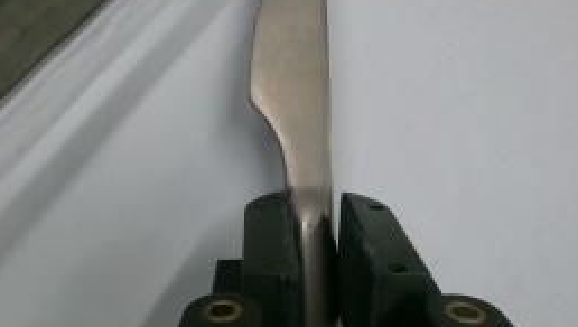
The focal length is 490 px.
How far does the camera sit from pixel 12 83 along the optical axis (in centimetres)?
13.5

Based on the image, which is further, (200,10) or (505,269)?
(200,10)

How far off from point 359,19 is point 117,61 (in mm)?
80

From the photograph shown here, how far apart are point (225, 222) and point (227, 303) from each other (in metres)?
0.058

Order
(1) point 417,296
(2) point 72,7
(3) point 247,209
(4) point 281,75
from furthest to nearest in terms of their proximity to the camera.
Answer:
(2) point 72,7
(4) point 281,75
(3) point 247,209
(1) point 417,296

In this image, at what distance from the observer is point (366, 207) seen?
0.094 metres

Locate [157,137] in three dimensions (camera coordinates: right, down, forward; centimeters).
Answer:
(-3.7, -0.7, 13.6)

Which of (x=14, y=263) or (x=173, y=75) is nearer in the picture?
(x=14, y=263)

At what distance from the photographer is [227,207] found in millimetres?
127

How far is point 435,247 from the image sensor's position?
0.421 feet

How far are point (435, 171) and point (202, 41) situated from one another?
8.1 centimetres

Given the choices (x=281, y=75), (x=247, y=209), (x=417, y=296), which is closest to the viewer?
(x=417, y=296)

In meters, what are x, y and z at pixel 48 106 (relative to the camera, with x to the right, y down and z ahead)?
(-0.069, -0.016, 0.138)

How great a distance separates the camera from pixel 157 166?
131 millimetres

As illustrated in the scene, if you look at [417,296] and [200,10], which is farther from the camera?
[200,10]

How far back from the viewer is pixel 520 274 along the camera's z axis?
0.418 feet

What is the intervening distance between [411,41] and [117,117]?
0.097 m

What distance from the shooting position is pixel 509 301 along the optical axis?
0.123 metres

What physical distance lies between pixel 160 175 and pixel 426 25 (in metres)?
0.103

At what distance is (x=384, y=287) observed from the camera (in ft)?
0.231

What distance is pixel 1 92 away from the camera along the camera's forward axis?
0.132m

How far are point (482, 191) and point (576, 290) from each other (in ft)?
0.114

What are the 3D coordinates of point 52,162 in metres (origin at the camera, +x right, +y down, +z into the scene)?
(-0.064, 0.000, 0.129)
